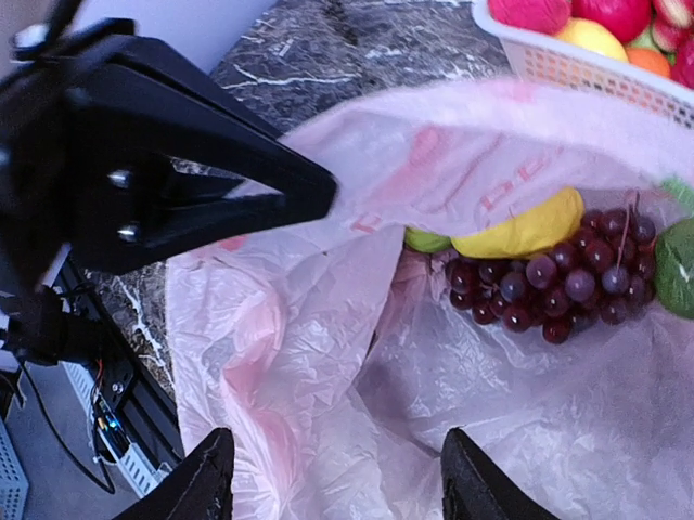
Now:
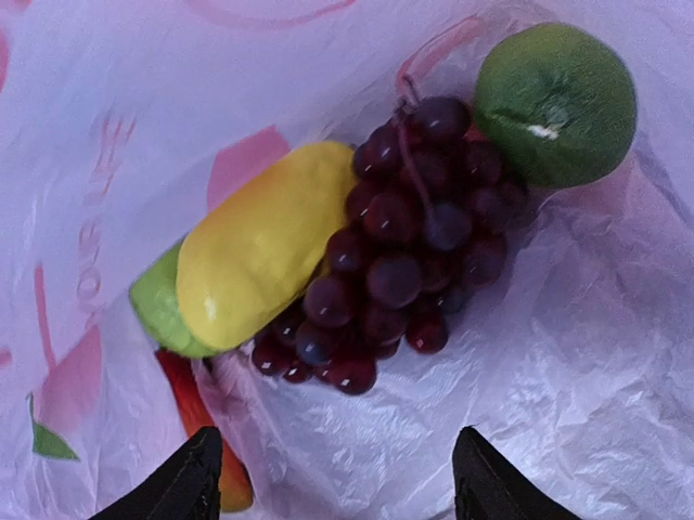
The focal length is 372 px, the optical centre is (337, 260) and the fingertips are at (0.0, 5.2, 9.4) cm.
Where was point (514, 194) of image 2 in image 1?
[648, 292]
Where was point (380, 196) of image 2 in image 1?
[597, 241]
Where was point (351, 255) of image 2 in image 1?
[566, 257]
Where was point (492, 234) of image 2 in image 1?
[630, 302]
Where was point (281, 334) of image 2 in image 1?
[483, 269]
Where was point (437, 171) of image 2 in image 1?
[630, 252]
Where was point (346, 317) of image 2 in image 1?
[543, 285]
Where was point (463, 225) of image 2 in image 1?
[624, 286]
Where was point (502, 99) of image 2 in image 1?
[677, 243]
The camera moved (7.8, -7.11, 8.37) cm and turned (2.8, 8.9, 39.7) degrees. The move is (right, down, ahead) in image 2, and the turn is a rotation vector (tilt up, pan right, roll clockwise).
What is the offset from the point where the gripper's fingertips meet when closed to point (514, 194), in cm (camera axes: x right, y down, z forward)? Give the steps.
In image 1: (648, 292)
Lens distortion: too large to triangulate
Estimated depth ≈ 13.6 cm
Right of the camera ≈ 7.1 cm
Down from the camera ≈ -2.7 cm
Offset = (right, down, depth) - fingertips = (7.1, -2.7, 13.6) - (0.0, 5.2, 9.4) = (7.1, -7.9, 4.2) cm
Is that point where the fingertips would close? no
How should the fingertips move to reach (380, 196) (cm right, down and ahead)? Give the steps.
In image 1: (597, 241)
Lens distortion: too large to triangulate
Estimated depth ≈ 13.9 cm
Right of the camera = (x - centre x) * depth / focal length = (380 - 337) * 13.9 / 372 = 1.6 cm
Down from the camera = (y - centre y) * depth / focal length = (196 - 260) * 13.9 / 372 = -2.4 cm
Offset = (right, down, depth) - fingertips = (1.6, -2.4, 13.9) - (0.0, 5.2, 9.4) = (1.6, -7.6, 4.5) cm
Is that point where the fingertips would close? no
